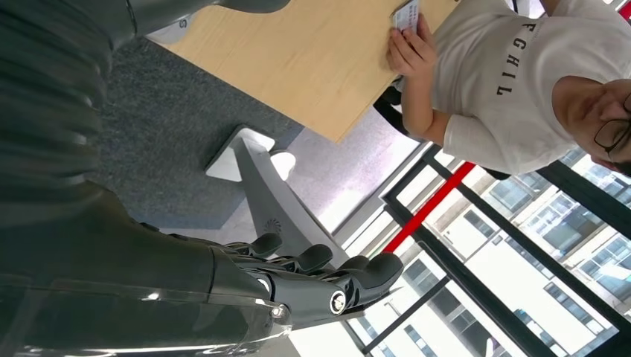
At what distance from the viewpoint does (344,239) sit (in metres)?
3.724

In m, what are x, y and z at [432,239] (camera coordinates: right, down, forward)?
(1.320, 0.633, 3.582)

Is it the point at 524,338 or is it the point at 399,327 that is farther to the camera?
the point at 399,327

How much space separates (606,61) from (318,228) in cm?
115.7

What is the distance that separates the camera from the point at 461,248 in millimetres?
3784

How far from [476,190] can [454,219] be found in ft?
1.435

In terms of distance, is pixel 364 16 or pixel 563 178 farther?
pixel 563 178

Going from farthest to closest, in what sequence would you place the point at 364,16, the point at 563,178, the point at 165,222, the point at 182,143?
the point at 563,178, the point at 165,222, the point at 182,143, the point at 364,16

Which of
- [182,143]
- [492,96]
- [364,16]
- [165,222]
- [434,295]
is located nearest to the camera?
[364,16]

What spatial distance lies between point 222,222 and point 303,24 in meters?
1.800

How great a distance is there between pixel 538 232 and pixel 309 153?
2.718 m

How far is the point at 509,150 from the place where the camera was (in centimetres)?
81.0

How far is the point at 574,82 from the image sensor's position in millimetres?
737

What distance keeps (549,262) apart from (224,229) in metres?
3.133

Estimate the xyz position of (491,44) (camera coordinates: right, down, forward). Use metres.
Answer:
(0.474, -0.369, 0.851)

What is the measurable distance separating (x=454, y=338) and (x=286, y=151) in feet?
9.720

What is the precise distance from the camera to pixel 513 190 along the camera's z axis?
350.8cm

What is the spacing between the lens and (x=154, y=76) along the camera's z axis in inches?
45.21

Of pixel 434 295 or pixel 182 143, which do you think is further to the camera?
pixel 434 295

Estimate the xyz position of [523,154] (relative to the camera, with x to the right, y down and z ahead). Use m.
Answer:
(0.525, -0.071, 0.800)

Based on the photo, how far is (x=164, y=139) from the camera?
136.3cm

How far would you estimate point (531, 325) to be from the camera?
10.160 feet

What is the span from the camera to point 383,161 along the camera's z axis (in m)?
3.216
